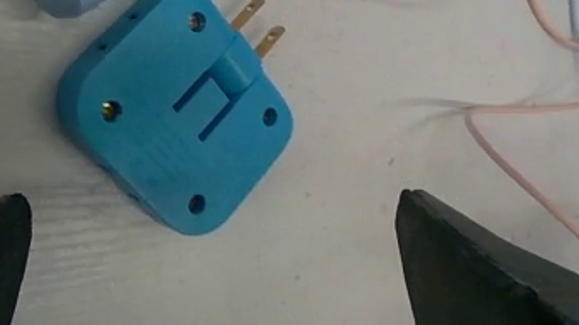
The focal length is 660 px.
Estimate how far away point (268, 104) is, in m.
0.21
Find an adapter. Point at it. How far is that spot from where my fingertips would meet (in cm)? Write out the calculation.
Where the fingertips would meet: at (214, 201), depth ≈ 14.8 cm
Adapter: at (170, 102), depth ≈ 18.5 cm
Ahead = object depth − fingertip depth = 18.5 − 14.8 = 3.7 cm
Right of the fingertips ≈ -1.5 cm
Down from the fingertips ≈ -2.1 cm
Total distance = √(ahead² + right² + down²) = √(3.7² + (-1.5)² + (-2.1)²) = 4.5 cm
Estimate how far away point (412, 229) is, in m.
0.14
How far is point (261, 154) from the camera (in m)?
0.21
